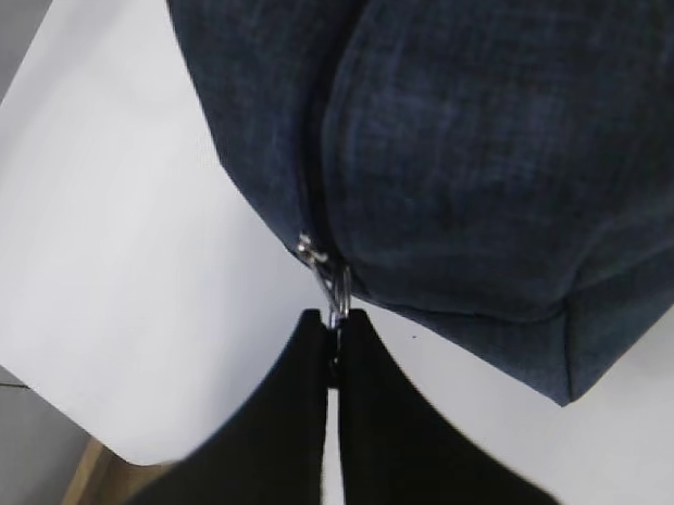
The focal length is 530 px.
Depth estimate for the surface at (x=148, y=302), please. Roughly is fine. 395 mm.
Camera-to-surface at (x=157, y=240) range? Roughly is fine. 403 mm.
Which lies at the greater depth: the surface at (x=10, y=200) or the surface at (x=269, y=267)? The surface at (x=10, y=200).
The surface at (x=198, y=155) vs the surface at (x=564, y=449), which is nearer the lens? The surface at (x=564, y=449).
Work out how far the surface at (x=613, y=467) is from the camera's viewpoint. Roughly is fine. 216 mm.
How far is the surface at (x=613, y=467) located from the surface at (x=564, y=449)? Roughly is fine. 19 mm.
